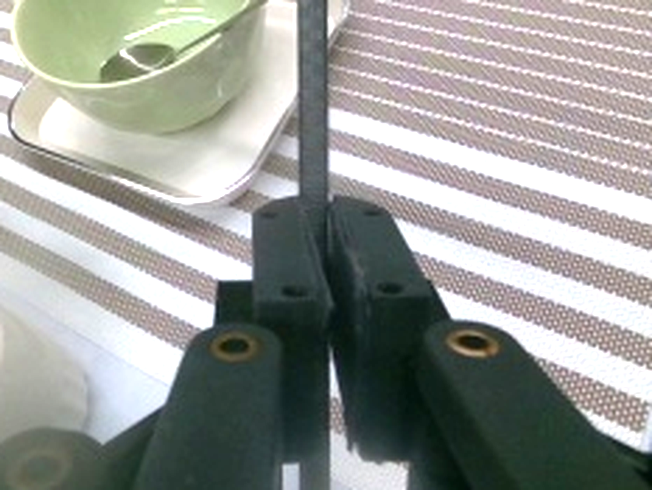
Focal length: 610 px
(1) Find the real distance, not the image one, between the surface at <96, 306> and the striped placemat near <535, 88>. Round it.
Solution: 22 centimeters.
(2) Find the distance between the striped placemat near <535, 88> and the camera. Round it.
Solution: 29 centimeters.
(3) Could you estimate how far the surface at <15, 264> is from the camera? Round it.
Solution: 28 centimeters.
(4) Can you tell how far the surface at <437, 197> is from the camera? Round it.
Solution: 27 centimeters.
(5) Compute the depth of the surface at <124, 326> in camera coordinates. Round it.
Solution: 26 centimeters.
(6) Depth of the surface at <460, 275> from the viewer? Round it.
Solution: 25 centimeters.
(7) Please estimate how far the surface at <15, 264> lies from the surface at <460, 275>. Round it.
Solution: 20 centimeters.
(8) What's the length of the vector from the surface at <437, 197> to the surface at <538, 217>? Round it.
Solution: 4 centimeters.
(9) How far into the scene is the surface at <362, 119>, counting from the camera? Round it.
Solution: 29 centimeters.
